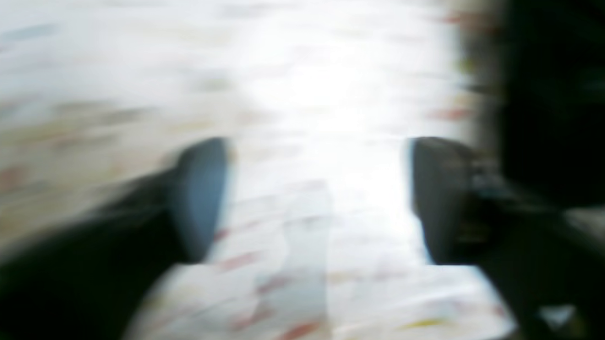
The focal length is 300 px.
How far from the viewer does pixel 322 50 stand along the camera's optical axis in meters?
0.178

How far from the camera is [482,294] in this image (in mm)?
203

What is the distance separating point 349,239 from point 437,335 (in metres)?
0.096

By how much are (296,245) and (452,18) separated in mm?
178

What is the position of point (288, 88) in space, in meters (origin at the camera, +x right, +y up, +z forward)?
(-0.008, 0.048, 0.177)

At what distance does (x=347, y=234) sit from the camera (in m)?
0.188

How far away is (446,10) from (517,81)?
0.224ft

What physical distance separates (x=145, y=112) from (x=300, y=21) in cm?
10.0

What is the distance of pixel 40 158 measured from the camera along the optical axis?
0.532 ft

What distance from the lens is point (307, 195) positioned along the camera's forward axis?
18.3 centimetres

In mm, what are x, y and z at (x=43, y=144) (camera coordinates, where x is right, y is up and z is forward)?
(-132, 13, 162)

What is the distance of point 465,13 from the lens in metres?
0.190

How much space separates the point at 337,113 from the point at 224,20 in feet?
0.268

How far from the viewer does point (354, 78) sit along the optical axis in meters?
0.182

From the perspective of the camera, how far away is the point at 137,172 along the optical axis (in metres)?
0.169

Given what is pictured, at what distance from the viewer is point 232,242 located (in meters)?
0.178

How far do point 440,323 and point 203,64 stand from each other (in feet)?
0.738

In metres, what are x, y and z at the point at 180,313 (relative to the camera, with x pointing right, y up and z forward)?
(-0.069, -0.082, 0.174)
